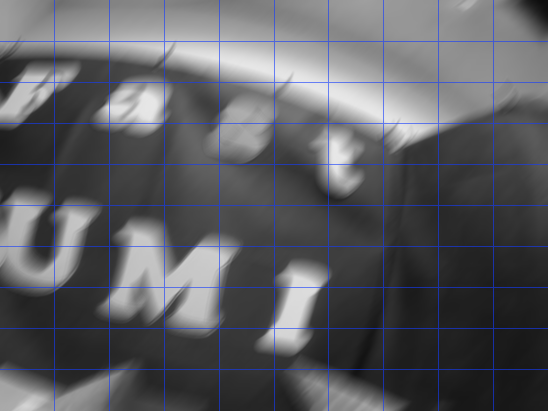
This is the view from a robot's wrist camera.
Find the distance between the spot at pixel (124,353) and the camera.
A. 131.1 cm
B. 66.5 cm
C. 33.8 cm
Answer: B
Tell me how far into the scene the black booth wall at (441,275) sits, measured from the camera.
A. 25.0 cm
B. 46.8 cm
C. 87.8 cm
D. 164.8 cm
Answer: C
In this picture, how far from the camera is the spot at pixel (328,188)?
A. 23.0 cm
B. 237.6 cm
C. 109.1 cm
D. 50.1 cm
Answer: C
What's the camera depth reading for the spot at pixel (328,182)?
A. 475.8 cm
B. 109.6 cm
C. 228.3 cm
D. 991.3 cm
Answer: B
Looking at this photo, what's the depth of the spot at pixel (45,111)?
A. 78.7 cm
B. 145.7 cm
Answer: A
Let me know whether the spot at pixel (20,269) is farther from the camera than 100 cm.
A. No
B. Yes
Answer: A
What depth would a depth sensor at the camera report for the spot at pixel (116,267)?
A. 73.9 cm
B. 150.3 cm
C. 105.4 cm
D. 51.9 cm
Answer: A
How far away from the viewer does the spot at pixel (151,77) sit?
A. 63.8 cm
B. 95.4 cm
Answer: B
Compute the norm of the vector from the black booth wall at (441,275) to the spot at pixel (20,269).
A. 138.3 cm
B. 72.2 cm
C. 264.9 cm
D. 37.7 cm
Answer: A
